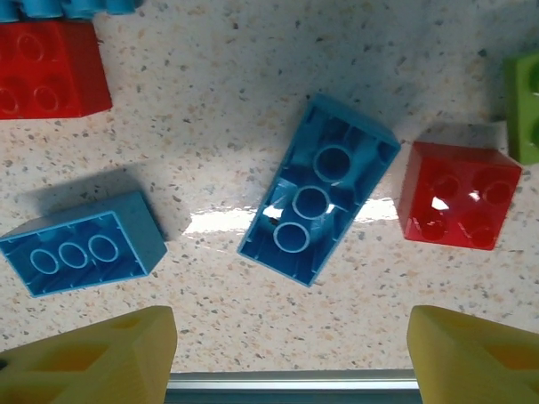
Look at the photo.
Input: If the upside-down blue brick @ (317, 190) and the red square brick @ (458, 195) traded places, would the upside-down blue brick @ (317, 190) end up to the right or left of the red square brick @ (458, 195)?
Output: right
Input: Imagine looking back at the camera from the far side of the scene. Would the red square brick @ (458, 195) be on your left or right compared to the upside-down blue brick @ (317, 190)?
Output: left
